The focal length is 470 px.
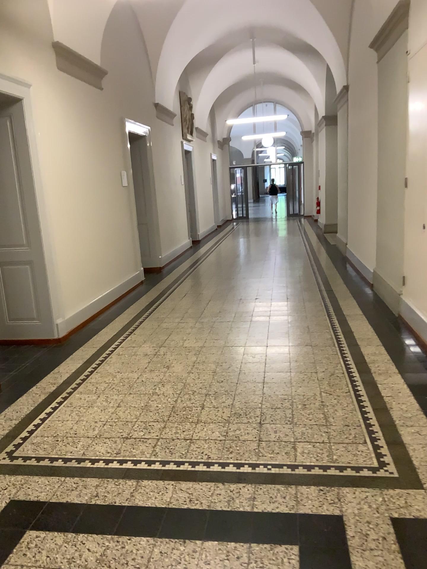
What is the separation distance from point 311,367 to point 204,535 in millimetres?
1978

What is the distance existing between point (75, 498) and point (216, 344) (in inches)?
89.2

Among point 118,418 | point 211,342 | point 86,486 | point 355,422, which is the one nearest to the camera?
point 86,486

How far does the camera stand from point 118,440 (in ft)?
9.32

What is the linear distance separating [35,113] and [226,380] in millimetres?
3143

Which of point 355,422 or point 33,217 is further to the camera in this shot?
point 33,217

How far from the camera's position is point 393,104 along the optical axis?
15.8ft

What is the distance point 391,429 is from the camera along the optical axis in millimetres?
2785

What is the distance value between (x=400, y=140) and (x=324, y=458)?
332 centimetres

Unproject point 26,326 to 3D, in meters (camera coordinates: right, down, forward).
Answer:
(-1.90, 0.44, 4.78)

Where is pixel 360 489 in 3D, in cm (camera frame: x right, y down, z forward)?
(70, 99, 227)

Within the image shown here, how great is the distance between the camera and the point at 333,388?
3.36 m

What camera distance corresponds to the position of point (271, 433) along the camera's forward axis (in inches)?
111

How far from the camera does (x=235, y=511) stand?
2166 millimetres

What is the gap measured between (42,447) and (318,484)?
1610 mm

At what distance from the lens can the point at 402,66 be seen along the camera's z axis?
4551 mm

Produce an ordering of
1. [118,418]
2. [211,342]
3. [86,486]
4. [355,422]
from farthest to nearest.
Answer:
[211,342]
[118,418]
[355,422]
[86,486]

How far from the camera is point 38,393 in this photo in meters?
3.58

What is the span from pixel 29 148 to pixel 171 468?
3.32 m

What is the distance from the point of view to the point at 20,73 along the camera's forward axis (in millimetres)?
4422

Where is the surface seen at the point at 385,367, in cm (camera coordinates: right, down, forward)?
(131, 65, 365)
